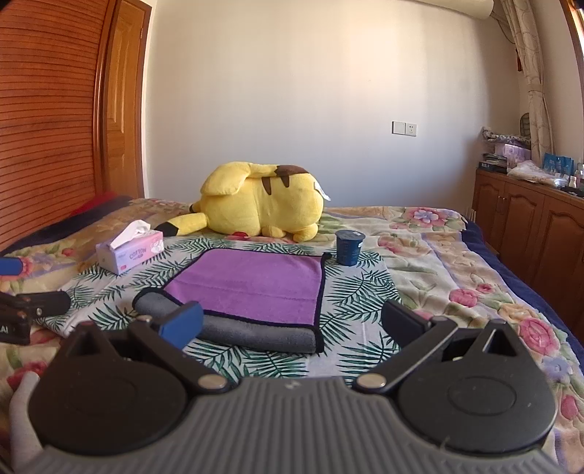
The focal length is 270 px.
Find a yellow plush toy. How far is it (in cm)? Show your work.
Pixel: (250, 198)
Opposite edges: (241, 232), (244, 162)
Size in pixels = √((244 - 241)² + (232 - 162)²) = 70 px
Actual size ≈ 20.7 cm
Distance from the camera = focal length × actual size / size in pixels = 270 × 20.7 / 70 = 79.8 cm
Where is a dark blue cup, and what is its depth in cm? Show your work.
Pixel: (349, 241)
Opposite edges: (340, 264), (351, 230)
Size in pixels = √((351 - 340)² + (264 - 230)²) = 36 px
Actual size ≈ 7.8 cm
Distance from the camera = focal length × actual size / size in pixels = 270 × 7.8 / 36 = 58.5 cm
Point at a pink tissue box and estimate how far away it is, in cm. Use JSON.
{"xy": [118, 260], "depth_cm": 46.1}
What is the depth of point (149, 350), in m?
0.07
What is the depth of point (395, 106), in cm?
145.3
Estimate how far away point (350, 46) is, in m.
1.35
